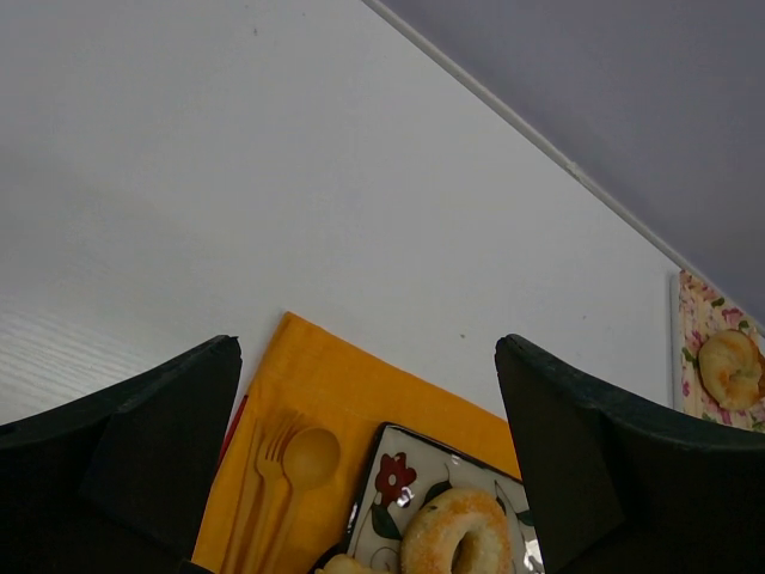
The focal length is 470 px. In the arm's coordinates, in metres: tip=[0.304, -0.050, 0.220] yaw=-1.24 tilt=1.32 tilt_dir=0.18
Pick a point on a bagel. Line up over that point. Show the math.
Bagel: at (466, 519)
Spot straight below the gripper: (221, 417)
Error right in the picture ≈ 0.175 m
Error up in the picture ≈ -0.065 m
Picture right, in the arm's axes = (cos(yaw), sin(yaw)) = (cos(-1.24), sin(-1.24)) = (0.325, -0.946)
Picture up, in the arm's axes = (-sin(yaw), cos(yaw)) = (0.946, 0.325)
Move = error right × picture right + error up × picture up = 0.175 × (0.325, -0.946) + (-0.065) × (0.946, 0.325) = (-0.005, -0.187) m
New position = tip + move = (0.304, -0.050) + (-0.005, -0.187) = (0.299, -0.237) m
Length of the move = √((-0.005)² + (-0.187)²) = 0.187 m
Lined up before moving (within 0.02 m)? 0.187 ≥ 0.02, so no
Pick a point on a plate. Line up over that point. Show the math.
Plate: at (412, 466)
Spot straight below the gripper: (221, 417)
Error right in the picture ≈ 0.147 m
Error up in the picture ≈ -0.028 m
Picture right, in the arm's axes = (cos(yaw), sin(yaw)) = (cos(-1.24), sin(-1.24)) = (0.325, -0.946)
Picture up, in the arm's axes = (-sin(yaw), cos(yaw)) = (0.946, 0.325)
Move = error right × picture right + error up × picture up = 0.147 × (0.325, -0.946) + (-0.028) × (0.946, 0.325) = (0.021, -0.148) m
New position = tip + move = (0.304, -0.050) + (0.021, -0.148) = (0.325, -0.198) m
Length of the move = √(0.021² + (-0.148)²) = 0.149 m
Lined up before moving (within 0.02 m)? 0.149 ≥ 0.02, so no
